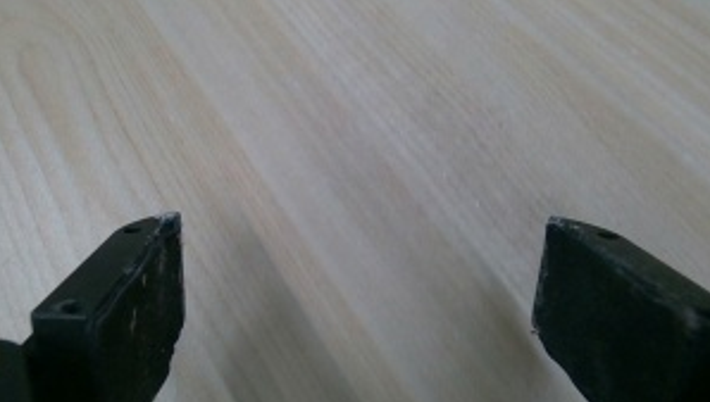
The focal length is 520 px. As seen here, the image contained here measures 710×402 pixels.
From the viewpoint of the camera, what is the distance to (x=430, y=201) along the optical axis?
127 millimetres

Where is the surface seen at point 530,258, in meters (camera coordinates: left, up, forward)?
(-0.040, -0.013, 0.122)

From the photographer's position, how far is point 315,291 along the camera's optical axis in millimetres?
121

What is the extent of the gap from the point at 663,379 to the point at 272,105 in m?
0.103

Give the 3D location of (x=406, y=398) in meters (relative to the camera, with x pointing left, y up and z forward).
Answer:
(-0.011, -0.043, 0.113)

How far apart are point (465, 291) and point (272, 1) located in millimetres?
97

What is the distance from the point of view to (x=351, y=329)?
11.8 centimetres

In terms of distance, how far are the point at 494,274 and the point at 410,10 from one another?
0.076m

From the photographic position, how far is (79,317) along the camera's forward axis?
60 millimetres

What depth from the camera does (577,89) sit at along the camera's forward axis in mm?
136

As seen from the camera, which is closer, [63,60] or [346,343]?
[346,343]

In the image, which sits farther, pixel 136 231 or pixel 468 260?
pixel 468 260

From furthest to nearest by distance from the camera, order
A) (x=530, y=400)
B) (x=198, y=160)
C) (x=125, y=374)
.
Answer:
1. (x=198, y=160)
2. (x=530, y=400)
3. (x=125, y=374)

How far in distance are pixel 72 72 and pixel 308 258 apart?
0.293ft

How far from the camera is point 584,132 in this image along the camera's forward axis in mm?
132

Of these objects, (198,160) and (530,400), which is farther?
(198,160)

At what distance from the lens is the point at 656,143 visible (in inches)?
5.12

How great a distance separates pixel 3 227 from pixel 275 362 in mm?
81

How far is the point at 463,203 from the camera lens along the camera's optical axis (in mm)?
127

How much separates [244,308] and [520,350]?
2.46 inches

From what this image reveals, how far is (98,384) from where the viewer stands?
0.063m

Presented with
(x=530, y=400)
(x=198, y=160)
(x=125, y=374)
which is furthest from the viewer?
(x=198, y=160)

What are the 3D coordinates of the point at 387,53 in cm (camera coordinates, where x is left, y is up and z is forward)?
(-0.8, 4.0, 14.1)
